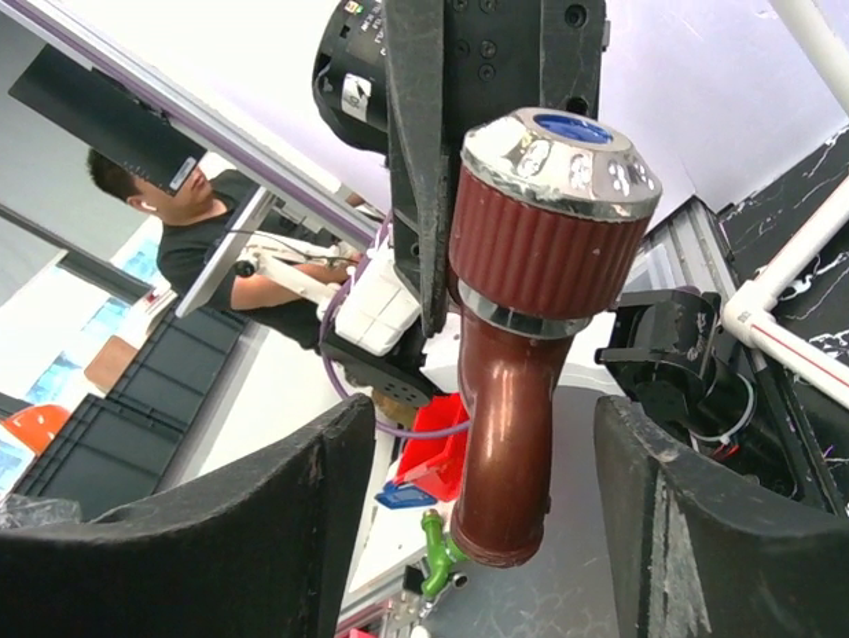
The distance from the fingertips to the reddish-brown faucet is 2.6 inches.
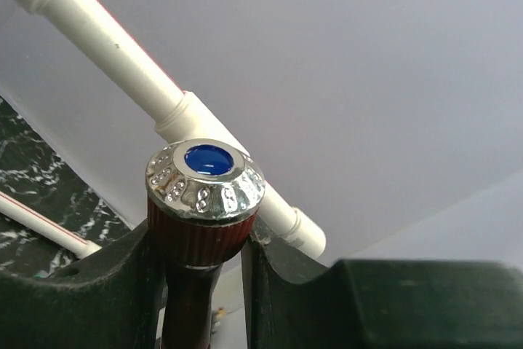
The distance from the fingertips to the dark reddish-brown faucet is 2.2 inches.
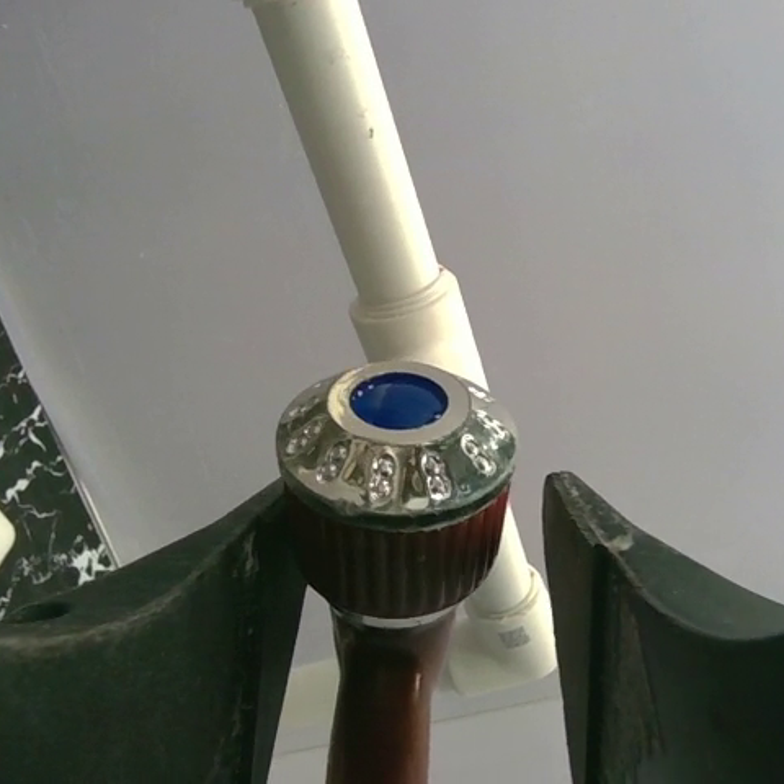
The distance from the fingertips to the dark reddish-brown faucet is 1.7 inches.
